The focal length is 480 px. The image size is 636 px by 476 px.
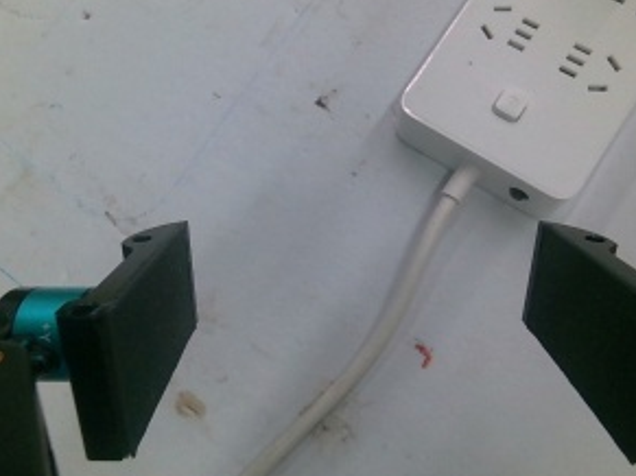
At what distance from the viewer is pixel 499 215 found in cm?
22.5

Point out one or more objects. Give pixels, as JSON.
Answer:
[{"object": "cord", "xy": [381, 346]}]

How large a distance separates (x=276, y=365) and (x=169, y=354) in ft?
0.440

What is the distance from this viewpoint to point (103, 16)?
279 millimetres

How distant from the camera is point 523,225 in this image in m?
0.223

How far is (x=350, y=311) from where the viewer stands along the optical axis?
0.737 feet

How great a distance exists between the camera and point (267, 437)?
0.217m

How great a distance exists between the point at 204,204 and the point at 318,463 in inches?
5.40

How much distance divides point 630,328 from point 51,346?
97 mm

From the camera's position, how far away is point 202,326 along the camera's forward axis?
232mm

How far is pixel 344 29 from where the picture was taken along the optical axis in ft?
0.843

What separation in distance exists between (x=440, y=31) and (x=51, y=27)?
0.738 ft

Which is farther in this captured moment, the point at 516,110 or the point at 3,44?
the point at 3,44

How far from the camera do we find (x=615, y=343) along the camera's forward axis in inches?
3.23

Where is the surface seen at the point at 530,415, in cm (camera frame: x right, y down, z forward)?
(9.3, 7.8, 20.5)

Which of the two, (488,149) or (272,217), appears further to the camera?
(272,217)

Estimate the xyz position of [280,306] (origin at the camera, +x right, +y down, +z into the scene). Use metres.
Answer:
(-0.018, 0.033, 0.229)

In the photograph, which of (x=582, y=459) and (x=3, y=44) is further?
(x=3, y=44)
